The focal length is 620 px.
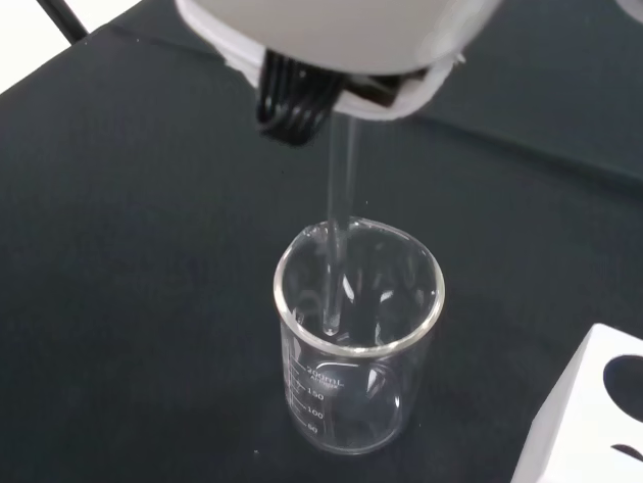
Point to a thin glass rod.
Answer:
[342, 216]

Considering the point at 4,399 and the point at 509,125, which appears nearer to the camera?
the point at 4,399

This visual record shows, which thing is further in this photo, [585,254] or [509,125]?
[509,125]

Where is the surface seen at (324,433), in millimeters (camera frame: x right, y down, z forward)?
(1, 88, 287)

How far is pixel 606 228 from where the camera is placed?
0.401 metres

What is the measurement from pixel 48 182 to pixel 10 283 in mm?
87

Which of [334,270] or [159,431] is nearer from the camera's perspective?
[334,270]

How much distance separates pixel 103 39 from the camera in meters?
0.549

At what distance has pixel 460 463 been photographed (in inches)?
11.72

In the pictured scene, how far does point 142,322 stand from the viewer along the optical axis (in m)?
0.351

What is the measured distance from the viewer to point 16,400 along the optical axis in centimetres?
31.8

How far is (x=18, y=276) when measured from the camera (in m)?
0.372

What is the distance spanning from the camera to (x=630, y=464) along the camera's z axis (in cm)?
21.0

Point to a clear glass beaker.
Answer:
[357,343]

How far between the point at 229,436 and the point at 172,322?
7.7 centimetres

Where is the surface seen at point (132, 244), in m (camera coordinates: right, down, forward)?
(-0.118, 0.002, 0.389)

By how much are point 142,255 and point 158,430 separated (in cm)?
11.7

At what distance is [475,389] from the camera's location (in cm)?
32.4

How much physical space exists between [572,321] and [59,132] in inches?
14.67
